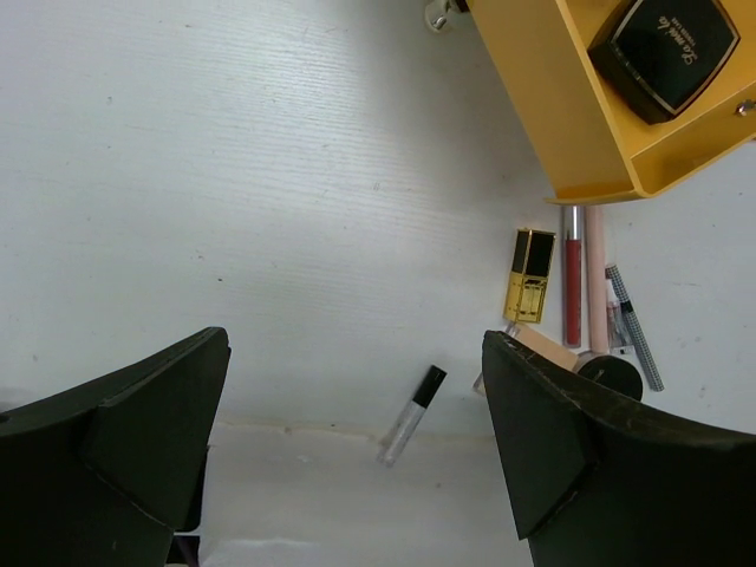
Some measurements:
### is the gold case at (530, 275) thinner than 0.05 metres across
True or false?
True

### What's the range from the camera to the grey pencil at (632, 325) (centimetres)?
The grey pencil at (632, 325) sits about 40.3 centimetres away.

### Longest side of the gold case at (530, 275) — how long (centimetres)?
Maybe 7.4 centimetres.

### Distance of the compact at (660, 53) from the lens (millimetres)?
That's 252 millimetres.

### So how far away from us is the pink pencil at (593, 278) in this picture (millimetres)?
I'd estimate 389 millimetres.

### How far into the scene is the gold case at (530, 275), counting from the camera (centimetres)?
Estimated at 36.6 centimetres.

